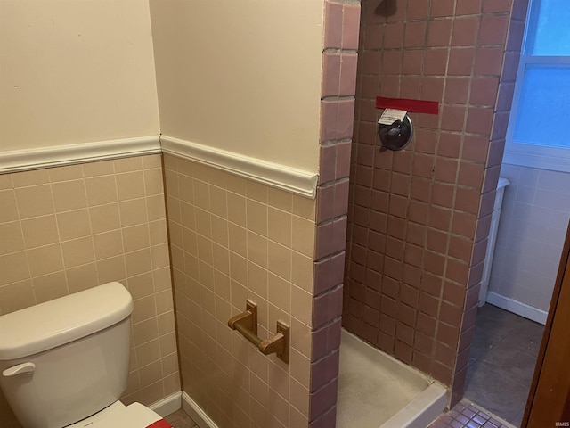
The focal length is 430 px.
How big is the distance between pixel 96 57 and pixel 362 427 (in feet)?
5.52

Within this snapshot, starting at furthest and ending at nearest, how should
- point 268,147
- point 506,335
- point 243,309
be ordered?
point 506,335, point 243,309, point 268,147

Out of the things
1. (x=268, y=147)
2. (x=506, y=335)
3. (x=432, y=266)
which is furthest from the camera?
(x=506, y=335)

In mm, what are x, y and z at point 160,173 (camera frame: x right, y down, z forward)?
(-470, -153, 1632)

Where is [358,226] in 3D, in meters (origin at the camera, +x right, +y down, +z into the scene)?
(0.35, 0.06, 2.03)

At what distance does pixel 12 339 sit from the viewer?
1.20 meters

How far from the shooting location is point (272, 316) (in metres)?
1.29

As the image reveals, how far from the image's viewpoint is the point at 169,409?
1.92 m

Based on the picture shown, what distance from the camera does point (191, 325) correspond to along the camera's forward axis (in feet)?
5.69

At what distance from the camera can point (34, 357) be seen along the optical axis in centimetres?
122

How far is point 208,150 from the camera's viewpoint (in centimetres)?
134

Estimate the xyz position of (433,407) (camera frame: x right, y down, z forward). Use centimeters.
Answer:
(61, 80, 177)

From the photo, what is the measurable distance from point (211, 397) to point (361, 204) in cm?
104

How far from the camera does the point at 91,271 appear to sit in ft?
5.08

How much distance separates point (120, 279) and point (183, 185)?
44 centimetres

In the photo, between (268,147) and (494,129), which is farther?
(494,129)

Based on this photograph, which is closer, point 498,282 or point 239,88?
point 239,88

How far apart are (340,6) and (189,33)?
0.57m

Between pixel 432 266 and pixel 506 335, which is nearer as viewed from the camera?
pixel 432 266

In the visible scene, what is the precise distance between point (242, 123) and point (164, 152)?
52cm

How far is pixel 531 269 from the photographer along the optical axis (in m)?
2.42

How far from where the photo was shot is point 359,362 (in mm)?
2107

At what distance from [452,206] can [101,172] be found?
1.28 metres
